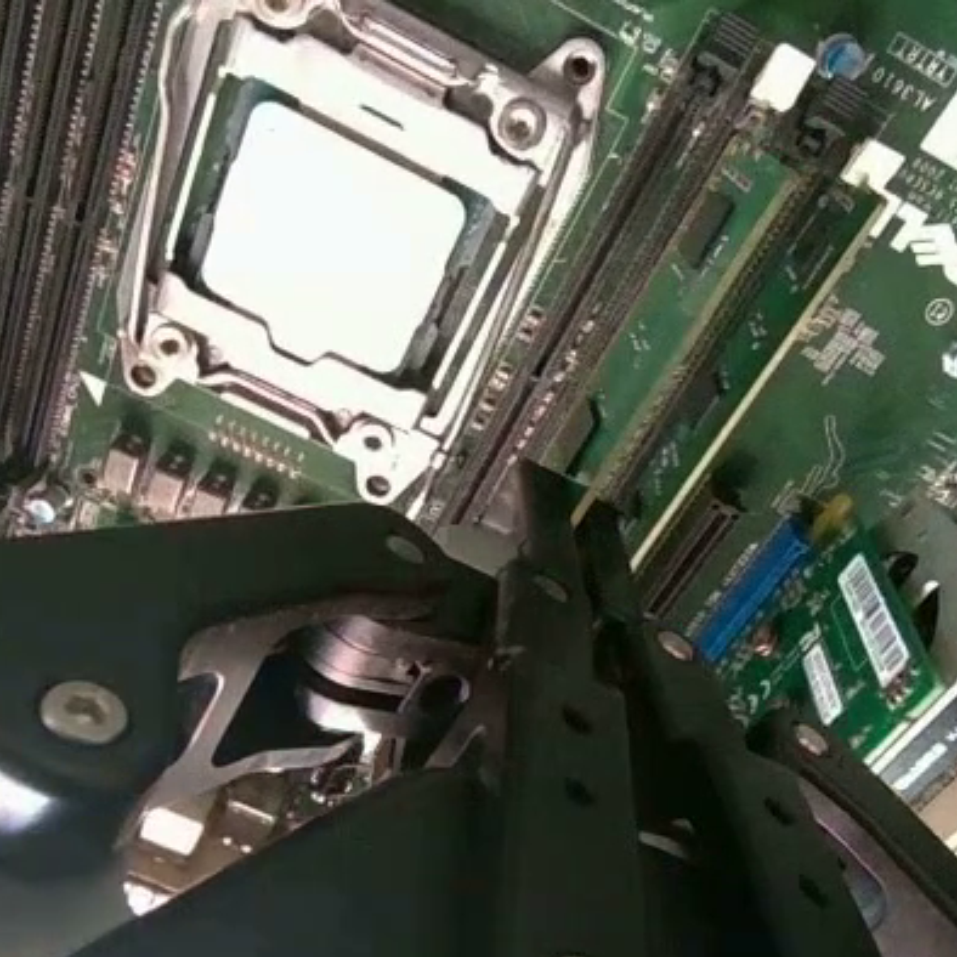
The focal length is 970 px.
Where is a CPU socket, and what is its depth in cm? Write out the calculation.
Pixel: (355, 200)
Opposite edges: (136, 207), (533, 280)
Span in the image = √((533 - 136)² + (280 - 207)²) = 404 px
Physical span ≈ 7.8 cm
Distance = focal length · physical span / span in the image = 970 · 7.8 / 404 = 18.7 cm
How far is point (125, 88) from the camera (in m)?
0.177
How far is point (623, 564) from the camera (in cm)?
14.7
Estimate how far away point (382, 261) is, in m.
0.184
